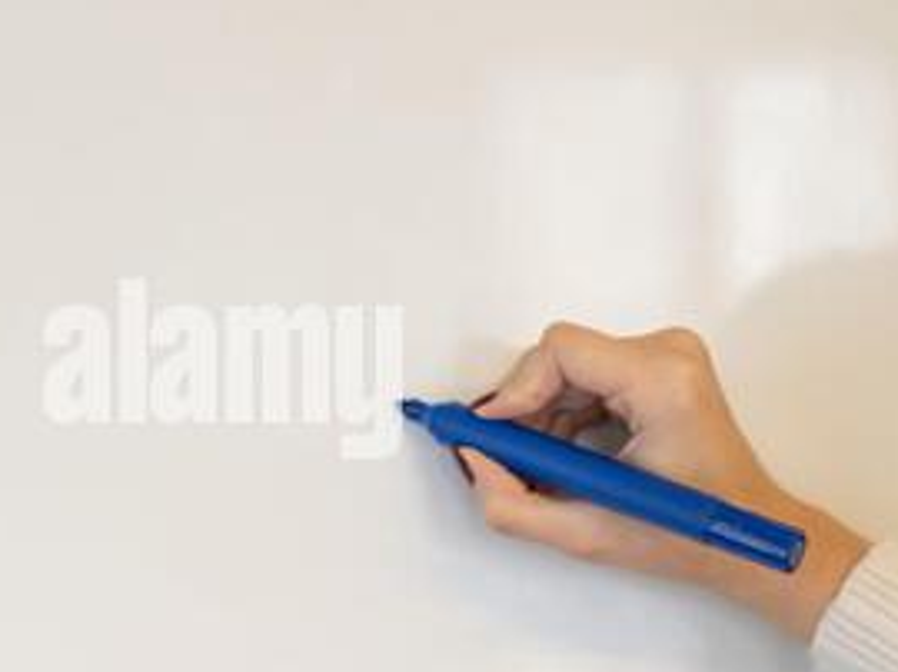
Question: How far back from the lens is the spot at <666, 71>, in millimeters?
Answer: Approx. 662 millimeters.

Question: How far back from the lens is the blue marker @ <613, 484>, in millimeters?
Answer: Approx. 620 millimeters.

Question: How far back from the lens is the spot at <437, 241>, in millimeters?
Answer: Approx. 659 millimeters.

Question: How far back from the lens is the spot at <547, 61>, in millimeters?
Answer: Approx. 660 millimeters.

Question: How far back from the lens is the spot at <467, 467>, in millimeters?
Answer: Approx. 645 millimeters.

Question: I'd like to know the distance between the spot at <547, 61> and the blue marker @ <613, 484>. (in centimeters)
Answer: Approx. 14.1 centimeters.

